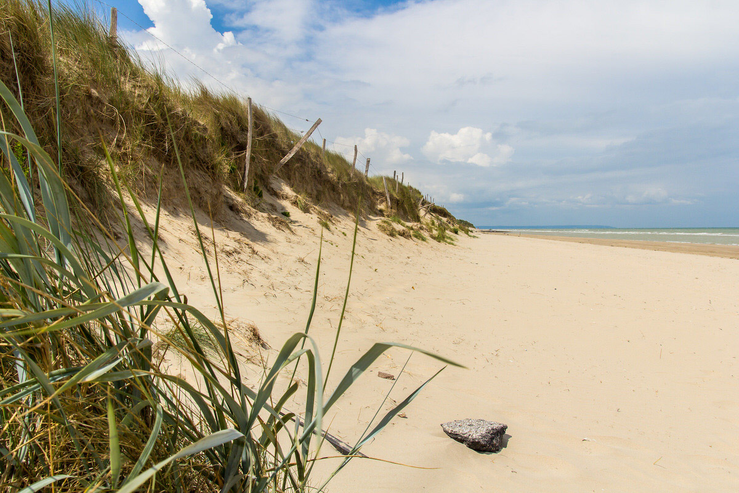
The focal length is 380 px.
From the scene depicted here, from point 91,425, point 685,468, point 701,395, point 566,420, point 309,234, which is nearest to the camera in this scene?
point 91,425

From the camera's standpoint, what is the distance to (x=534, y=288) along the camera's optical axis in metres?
6.70

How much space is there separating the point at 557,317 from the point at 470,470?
3610 millimetres

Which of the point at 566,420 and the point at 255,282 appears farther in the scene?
the point at 255,282

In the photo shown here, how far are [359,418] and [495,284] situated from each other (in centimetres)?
532

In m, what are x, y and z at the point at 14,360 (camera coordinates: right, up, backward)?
(-0.78, -0.25, -0.82)

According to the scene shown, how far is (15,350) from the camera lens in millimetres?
839

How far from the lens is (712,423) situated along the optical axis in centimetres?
251

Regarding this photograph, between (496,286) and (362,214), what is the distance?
24.1ft

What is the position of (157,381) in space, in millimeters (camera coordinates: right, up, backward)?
(-500, -317, -886)

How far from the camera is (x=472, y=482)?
177 centimetres

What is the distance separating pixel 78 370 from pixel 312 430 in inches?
19.1

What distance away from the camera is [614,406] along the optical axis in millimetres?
2670

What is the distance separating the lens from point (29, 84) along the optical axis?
386cm

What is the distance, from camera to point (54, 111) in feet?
13.2

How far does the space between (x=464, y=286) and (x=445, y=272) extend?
1.51 metres

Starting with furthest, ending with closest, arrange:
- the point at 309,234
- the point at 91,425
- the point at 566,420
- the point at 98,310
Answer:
the point at 309,234 > the point at 566,420 > the point at 91,425 > the point at 98,310

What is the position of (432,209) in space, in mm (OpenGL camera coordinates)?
(5214, 3078, -31062)

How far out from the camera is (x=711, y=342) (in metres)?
4.15

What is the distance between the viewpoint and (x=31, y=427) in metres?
0.81

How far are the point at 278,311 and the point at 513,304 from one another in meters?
3.48

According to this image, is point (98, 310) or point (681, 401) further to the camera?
point (681, 401)

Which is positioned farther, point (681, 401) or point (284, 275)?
point (284, 275)
